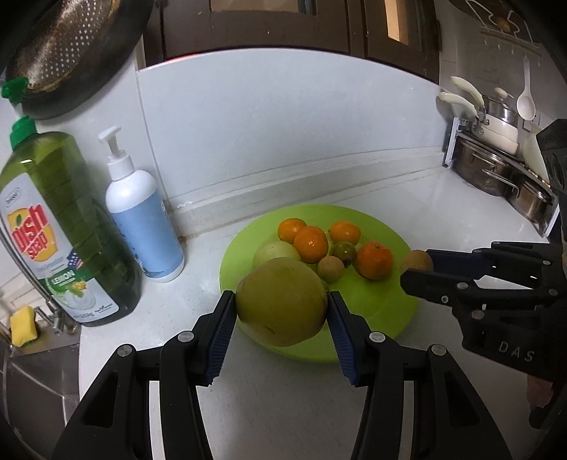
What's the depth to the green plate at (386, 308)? It's about 18.5 cm away.
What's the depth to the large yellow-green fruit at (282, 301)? It's about 9.7 cm away.
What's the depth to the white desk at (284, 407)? It's about 13.6 cm away.
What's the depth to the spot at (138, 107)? It's about 18.2 cm away.
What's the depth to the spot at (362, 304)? It's about 19.9 cm away.
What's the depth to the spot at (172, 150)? It's about 23.8 cm away.
